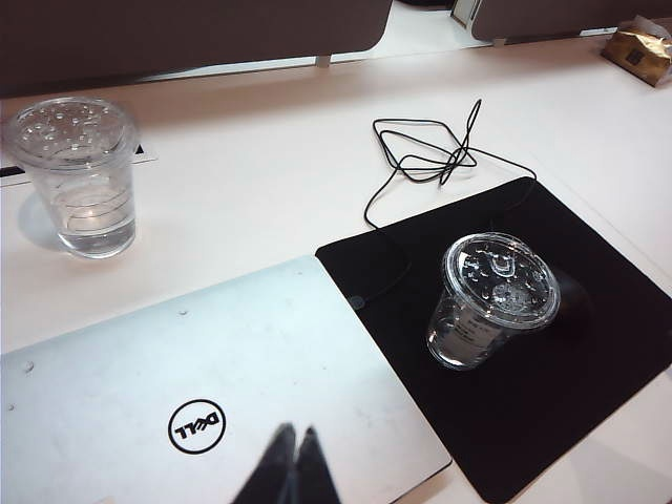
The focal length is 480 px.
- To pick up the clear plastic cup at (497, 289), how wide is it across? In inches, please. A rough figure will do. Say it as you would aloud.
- Four inches
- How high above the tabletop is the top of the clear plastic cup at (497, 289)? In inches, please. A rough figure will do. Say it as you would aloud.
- Five inches
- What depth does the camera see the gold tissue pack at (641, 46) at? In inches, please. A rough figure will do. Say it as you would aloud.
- Thirty-eight inches
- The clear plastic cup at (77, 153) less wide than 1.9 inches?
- No
